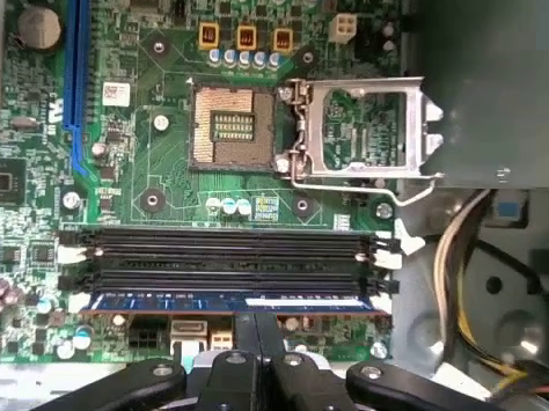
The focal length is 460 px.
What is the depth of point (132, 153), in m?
0.22
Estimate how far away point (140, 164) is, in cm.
22.4
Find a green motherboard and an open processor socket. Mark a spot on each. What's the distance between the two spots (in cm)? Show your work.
Green motherboard: pixel (140, 52), depth ≈ 22.4 cm
Open processor socket: pixel (225, 125), depth ≈ 22.7 cm
Difference in the image plane ≈ 5.4 cm
Depth difference = 22.7 - 22.4 = 0.3 cm
Straight-line distance = √(difference in the image plane² + depth difference²) = √(5.4² + 0.3²) = 5.4 cm
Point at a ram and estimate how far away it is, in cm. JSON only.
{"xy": [234, 303], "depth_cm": 21.0}
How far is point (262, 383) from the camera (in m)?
0.12
